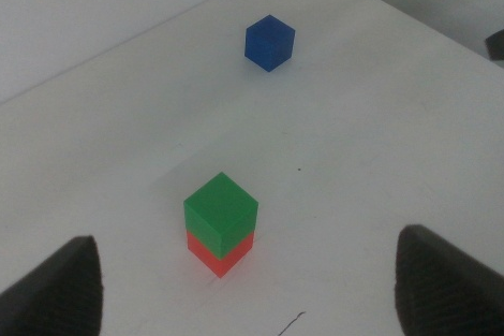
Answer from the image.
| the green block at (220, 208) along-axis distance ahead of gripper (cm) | 29 |
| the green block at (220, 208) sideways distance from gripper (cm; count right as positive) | -2 |
